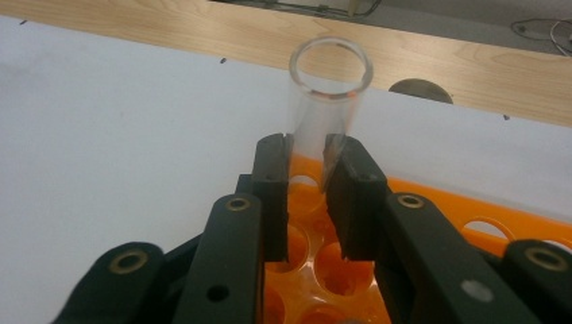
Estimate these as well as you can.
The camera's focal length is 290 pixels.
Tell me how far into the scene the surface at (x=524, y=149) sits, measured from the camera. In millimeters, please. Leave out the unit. 176
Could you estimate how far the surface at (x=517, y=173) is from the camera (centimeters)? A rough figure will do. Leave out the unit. 17
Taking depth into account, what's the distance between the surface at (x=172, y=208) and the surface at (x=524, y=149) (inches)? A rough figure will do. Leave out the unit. 8
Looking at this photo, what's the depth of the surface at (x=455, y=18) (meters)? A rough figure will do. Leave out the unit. 1.34
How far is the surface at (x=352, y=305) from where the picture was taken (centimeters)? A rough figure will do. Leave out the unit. 9
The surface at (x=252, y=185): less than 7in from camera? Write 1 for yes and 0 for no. 1
